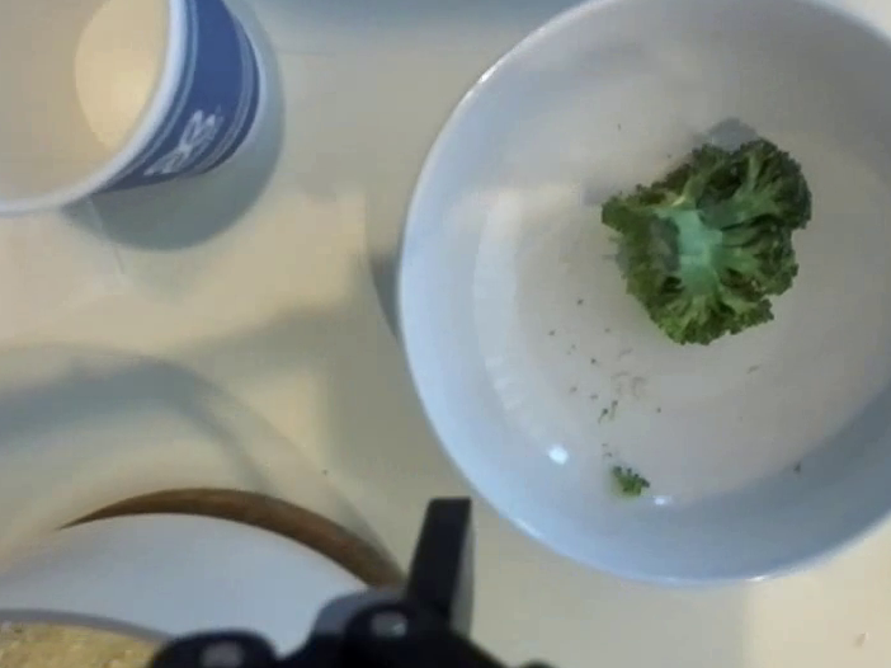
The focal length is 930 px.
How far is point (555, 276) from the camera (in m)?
0.314
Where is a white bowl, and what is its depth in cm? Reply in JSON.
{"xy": [785, 428], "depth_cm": 32.4}
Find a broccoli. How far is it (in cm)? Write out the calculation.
Pixel: (706, 225)
Endpoints: (624, 275), (810, 205)
Span in pixels = √((810 − 624)² + (275 − 205)²) = 199 px
Real span ≈ 6.6 cm
Depth = focal length × real span / span in pixels = 930 × 6.6 / 199 = 30.8 cm
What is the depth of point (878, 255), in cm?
30.9
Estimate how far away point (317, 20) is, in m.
0.304
